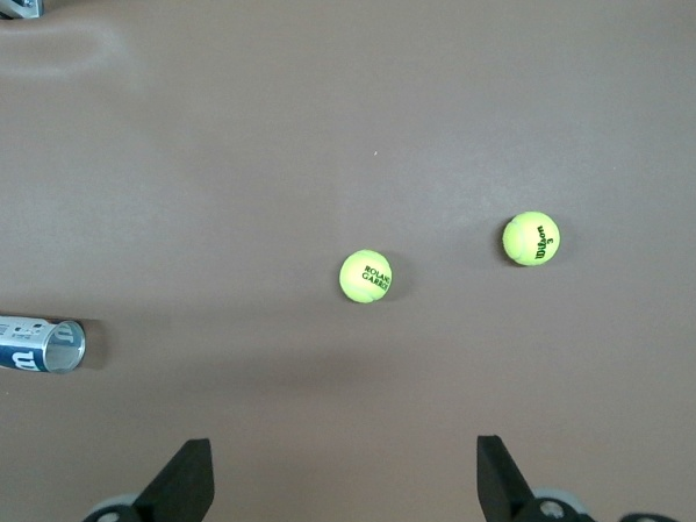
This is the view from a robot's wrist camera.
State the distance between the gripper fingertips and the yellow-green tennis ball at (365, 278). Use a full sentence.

The yellow-green tennis ball at (365, 278) sits 0.403 m from the gripper's fingertips.

